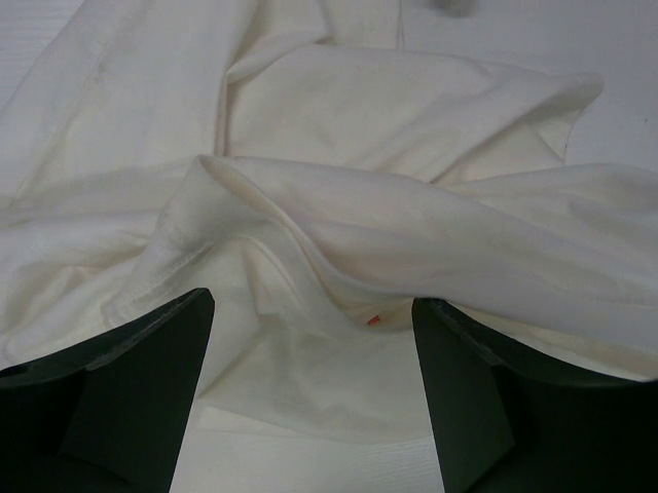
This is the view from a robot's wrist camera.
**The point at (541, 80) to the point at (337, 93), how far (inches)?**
About 4.5 inches.

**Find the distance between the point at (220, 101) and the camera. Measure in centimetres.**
About 22.3 centimetres.

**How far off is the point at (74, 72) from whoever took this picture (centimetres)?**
About 22.4 centimetres.

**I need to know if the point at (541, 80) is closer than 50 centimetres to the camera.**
Yes.

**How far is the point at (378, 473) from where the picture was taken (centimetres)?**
About 30.1 centimetres.

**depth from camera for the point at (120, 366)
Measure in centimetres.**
About 8.2 centimetres.

